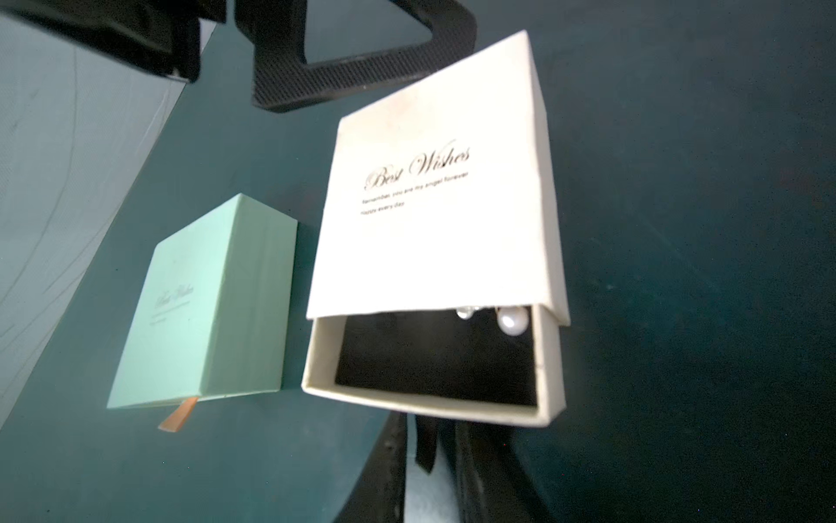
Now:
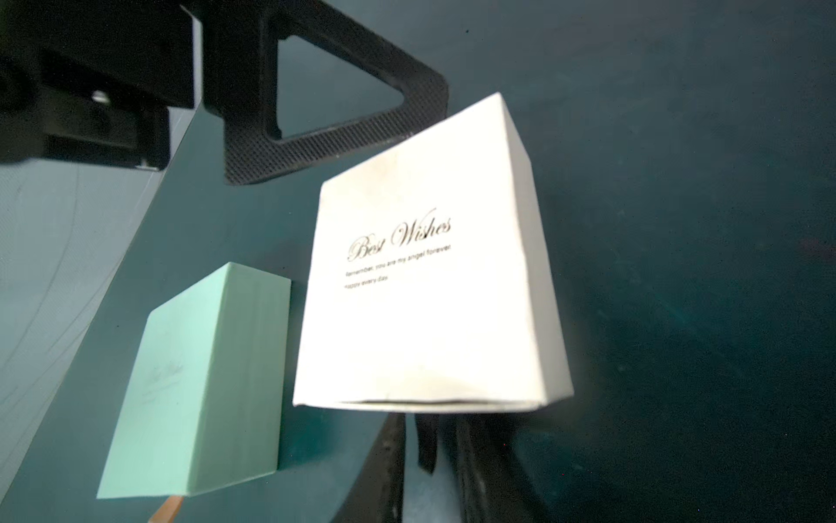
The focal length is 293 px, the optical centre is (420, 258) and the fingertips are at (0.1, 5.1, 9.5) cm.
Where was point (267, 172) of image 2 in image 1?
[295, 96]
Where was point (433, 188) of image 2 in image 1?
[454, 122]
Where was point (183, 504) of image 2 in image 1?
[193, 411]
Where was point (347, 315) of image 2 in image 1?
[362, 238]
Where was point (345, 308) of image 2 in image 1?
[361, 232]
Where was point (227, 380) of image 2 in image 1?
[236, 302]
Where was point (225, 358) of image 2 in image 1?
[235, 281]
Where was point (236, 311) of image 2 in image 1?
[246, 240]
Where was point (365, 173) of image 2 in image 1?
[385, 108]
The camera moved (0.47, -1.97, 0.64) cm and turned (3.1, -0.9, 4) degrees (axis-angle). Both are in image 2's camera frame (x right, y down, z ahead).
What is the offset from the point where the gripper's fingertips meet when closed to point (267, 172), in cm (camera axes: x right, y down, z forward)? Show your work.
Match in image 1: (295, 96)
Lens distortion: small, but non-square pixels can throw off triangulation
Depth ≈ 10.1 cm
Right of the camera ≈ -5.3 cm
Down from the camera ≈ -2.8 cm
Offset = (right, down, depth) - fingertips = (-5.3, -2.8, 10.1) - (0.1, 5.1, 9.5) = (-5.4, -7.9, 0.6) cm
Between the fingers? no
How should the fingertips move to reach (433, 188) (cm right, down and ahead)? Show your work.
Match in image 1: (454, 122)
Lens distortion: small, but non-square pixels can throw off triangulation
Depth ≈ 9.5 cm
Right of the camera ≈ 0.4 cm
Down from the camera ≈ -2.1 cm
Offset = (right, down, depth) - fingertips = (0.4, -2.1, 9.5) - (0.1, 5.1, 9.5) = (0.3, -7.2, 0.0) cm
Between the fingers? no
